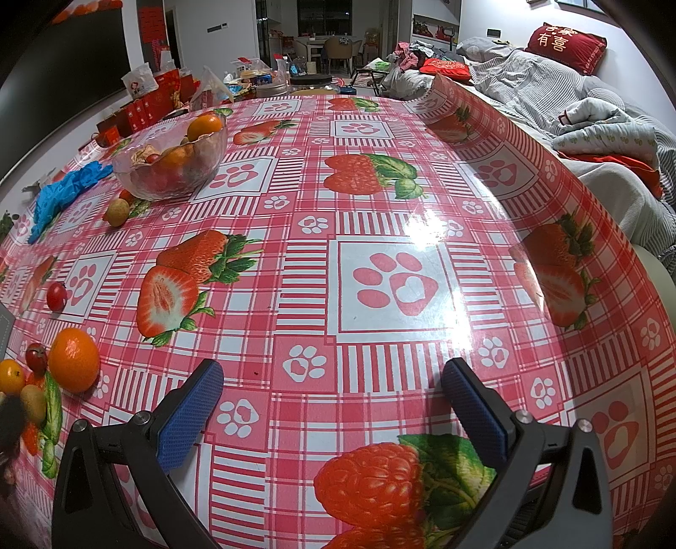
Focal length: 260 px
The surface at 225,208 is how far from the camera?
18.2 cm

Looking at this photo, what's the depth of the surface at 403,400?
10.4 cm

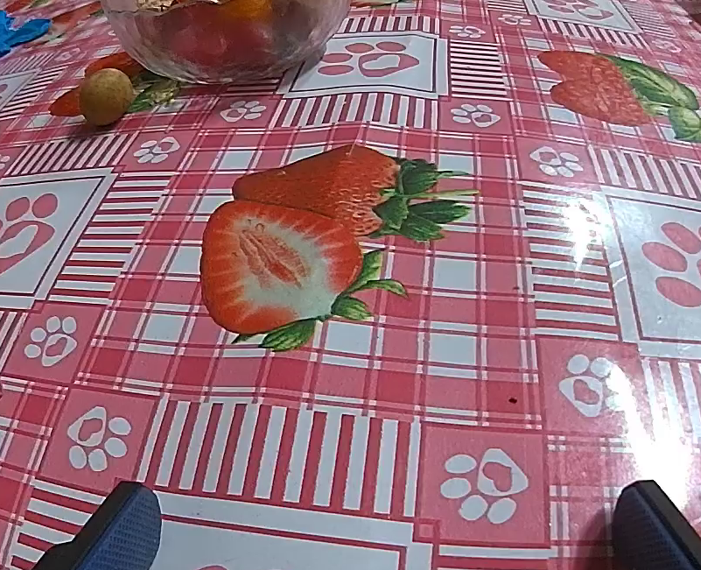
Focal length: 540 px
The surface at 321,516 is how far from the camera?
10.8 cm

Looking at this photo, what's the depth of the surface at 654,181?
17.8 cm

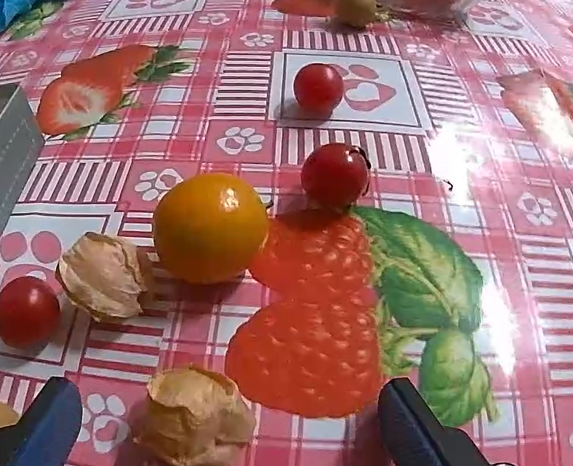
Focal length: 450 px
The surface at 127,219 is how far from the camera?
16.0 cm

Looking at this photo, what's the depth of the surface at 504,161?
18.7 cm

